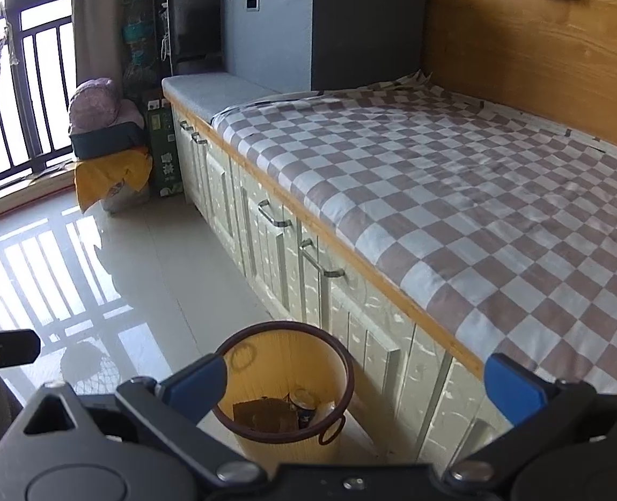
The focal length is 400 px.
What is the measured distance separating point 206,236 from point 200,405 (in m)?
1.388

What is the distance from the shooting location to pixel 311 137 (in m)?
0.697

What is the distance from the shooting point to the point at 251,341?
2.359 feet

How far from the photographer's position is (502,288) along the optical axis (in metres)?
0.351

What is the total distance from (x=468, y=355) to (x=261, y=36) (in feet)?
3.427

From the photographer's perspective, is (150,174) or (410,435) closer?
(410,435)

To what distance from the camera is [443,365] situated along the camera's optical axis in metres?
0.437

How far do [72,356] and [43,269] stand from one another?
0.560 metres

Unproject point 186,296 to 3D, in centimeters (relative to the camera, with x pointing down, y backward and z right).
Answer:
(13.8, -119.0, -37.9)

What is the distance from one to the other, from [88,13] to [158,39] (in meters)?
0.428

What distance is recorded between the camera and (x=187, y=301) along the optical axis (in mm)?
1173

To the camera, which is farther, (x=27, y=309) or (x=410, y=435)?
(x=27, y=309)

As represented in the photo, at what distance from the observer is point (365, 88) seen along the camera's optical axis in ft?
3.102

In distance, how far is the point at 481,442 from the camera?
41.5cm

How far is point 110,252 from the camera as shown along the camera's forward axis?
140.7 centimetres

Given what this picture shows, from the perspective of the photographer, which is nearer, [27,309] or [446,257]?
[446,257]

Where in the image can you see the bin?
[286,396]

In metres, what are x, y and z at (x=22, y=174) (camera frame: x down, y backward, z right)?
(-0.430, -1.805, -1.636)
